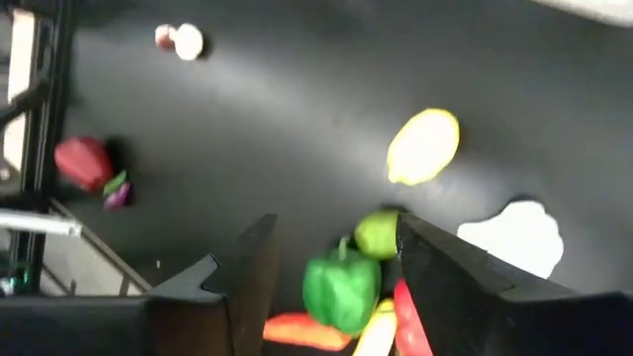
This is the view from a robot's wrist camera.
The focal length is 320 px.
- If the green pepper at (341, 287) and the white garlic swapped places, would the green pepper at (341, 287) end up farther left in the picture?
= no
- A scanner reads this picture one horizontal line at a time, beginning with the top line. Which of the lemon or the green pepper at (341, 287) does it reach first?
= the lemon
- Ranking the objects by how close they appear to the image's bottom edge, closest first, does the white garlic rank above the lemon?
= yes
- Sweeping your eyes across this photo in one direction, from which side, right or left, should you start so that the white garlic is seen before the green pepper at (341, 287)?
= right
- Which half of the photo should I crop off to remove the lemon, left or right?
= right
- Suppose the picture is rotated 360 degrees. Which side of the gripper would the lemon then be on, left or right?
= right
